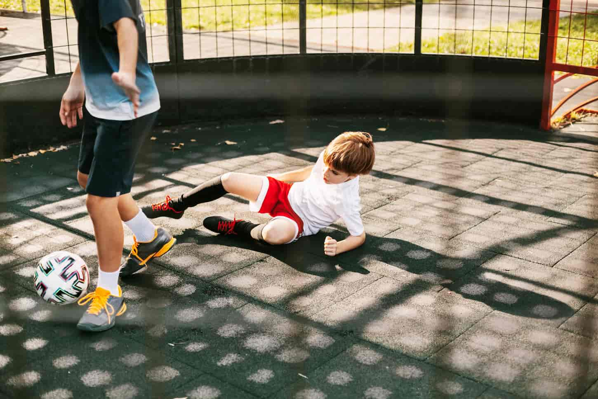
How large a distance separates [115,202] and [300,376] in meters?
1.23

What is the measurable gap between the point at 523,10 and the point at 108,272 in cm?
1425

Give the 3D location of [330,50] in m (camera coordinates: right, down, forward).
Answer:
(0.49, -2.26, 11.00)

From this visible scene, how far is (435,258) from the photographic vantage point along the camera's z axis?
436 cm

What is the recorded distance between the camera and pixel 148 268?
4207 millimetres

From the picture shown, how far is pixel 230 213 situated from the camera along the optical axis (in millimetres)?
5125

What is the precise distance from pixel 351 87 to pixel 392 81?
0.45 m

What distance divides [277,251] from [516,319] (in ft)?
4.96

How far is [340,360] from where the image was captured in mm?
3242

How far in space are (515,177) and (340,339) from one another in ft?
9.98

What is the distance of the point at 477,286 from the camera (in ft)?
13.1

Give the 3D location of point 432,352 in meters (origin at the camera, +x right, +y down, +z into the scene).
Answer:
(0.61, 0.70, 3.31)

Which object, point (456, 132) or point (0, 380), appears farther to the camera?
point (456, 132)

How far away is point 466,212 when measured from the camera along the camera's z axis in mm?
5121

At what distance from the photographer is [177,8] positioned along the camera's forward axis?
7.45 meters

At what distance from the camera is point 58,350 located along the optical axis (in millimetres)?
3332

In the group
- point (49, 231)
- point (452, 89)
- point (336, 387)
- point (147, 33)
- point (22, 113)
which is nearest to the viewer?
point (336, 387)

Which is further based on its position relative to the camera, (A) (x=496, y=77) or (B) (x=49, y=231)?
(A) (x=496, y=77)

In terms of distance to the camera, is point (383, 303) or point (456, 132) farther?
point (456, 132)

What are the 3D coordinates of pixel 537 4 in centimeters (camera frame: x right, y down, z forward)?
(540, -440, 1634)

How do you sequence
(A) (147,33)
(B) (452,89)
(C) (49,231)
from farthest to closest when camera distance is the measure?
1. (A) (147,33)
2. (B) (452,89)
3. (C) (49,231)

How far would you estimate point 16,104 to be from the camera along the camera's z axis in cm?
650

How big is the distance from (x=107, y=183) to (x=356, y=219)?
160cm
